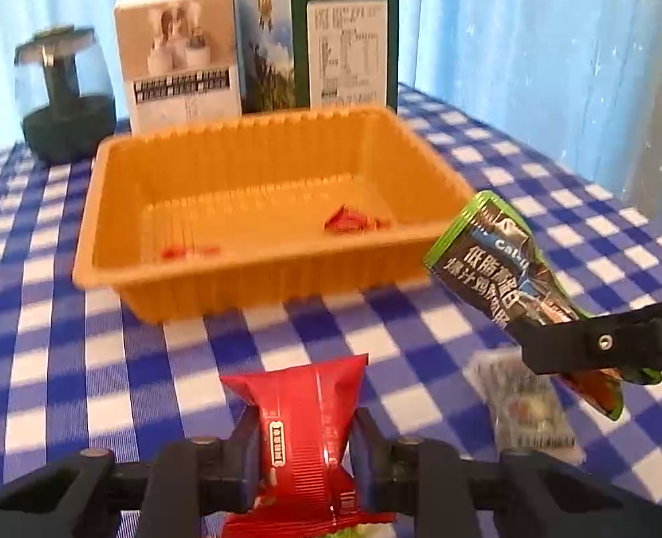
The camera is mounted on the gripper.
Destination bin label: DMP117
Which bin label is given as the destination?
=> The destination bin label is DMP117.
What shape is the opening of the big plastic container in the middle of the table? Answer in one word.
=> Rectangular
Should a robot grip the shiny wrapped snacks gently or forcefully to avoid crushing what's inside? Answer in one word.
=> Gently
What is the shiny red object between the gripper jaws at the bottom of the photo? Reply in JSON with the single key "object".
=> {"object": "snack packet"}
How far away from the viewer does the orange tray at <254, 290> sit? A rough figure will do.
=> 32 cm
